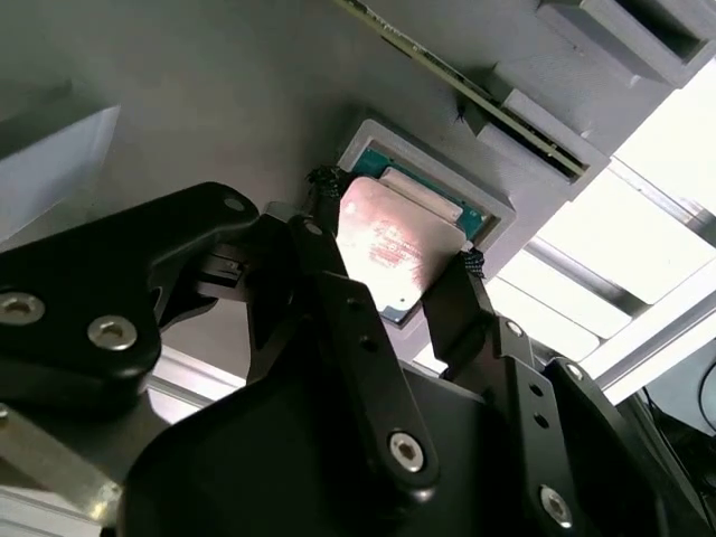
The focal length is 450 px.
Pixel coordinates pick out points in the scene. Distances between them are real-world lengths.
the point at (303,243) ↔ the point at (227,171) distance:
2.4 in.
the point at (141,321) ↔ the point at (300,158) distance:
3.6 in.
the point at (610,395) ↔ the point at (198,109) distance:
8.6 in.
